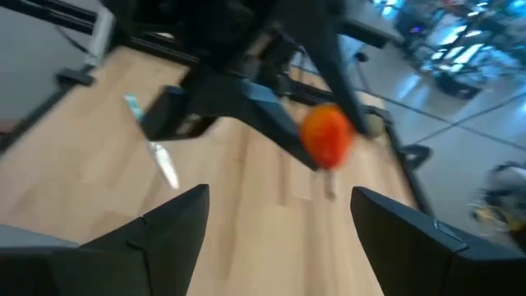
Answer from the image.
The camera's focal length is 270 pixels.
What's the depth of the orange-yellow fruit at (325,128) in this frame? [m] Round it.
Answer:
0.13
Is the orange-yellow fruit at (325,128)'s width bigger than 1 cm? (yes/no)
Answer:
Yes.
